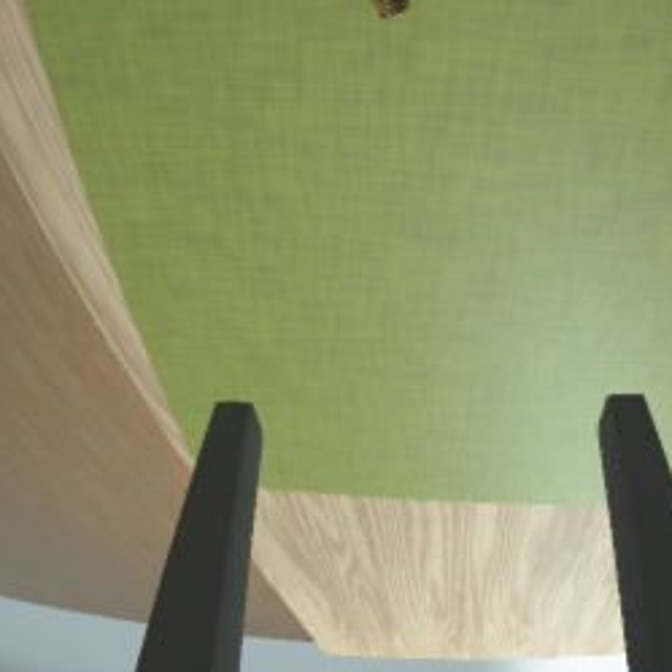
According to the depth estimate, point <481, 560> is 0.561 metres from the camera.
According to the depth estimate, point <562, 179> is 0.245 metres from the camera.
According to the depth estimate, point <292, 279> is 0.305 metres from the camera.
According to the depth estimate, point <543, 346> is 0.324 metres from the camera.
